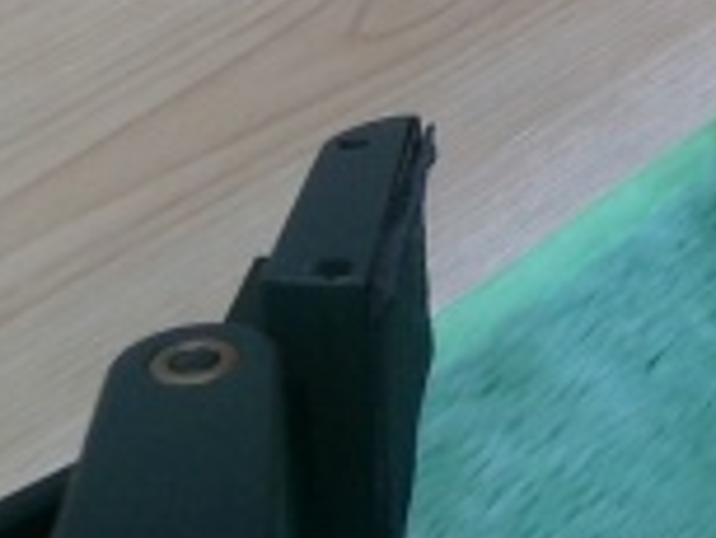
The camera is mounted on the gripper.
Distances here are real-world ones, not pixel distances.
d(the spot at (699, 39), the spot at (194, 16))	9 cm
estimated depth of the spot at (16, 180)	17 cm
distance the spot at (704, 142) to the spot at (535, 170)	3 cm
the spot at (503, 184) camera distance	16 cm
